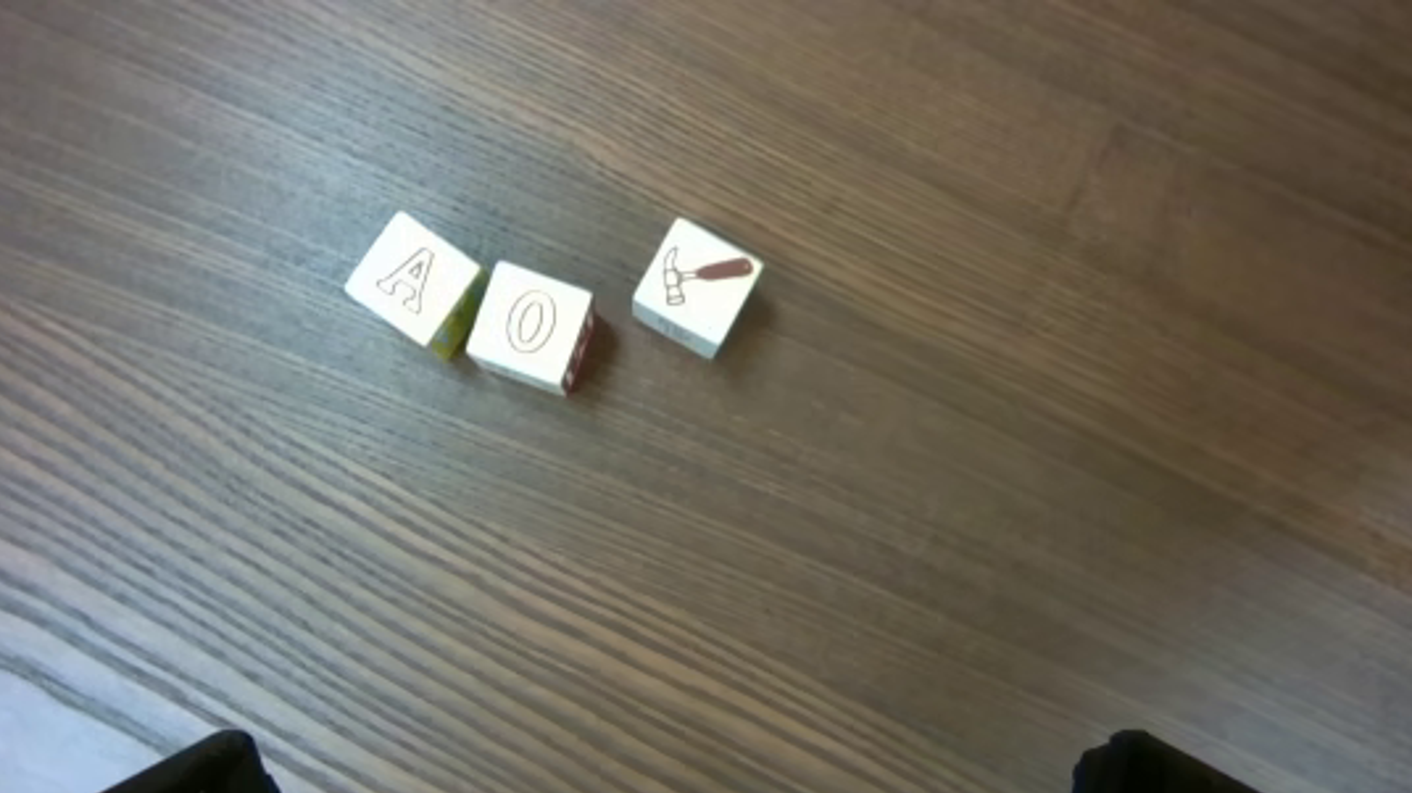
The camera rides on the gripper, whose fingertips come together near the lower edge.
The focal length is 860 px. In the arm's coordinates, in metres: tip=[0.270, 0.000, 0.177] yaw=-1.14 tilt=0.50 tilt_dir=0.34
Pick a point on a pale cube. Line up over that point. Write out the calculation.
Pale cube: at (704, 272)
Where the gripper would land: (652, 601)
Gap right in the image ≈ 0.014 m
Gap up in the image ≈ 0.102 m
Image right, in the arm's axes = (cos(yaw), sin(yaw)) = (cos(-1.14), sin(-1.14)) = (0.418, -0.909)
Image up, in the arm's axes = (-sin(yaw), cos(yaw)) = (0.909, 0.418)
Move = gap right · image right + gap up · image up = 0.014 · (0.418, -0.909) + 0.102 · (0.909, 0.418) = (0.099, 0.030) m
Goal = tip + move = (0.270, 0.000) + (0.099, 0.030) = (0.369, 0.030) m
Length of the move = √(0.099² + 0.030²) = 0.103 m
Lined up before moving (within 0.02 m)? 0.103 ≥ 0.02, so no
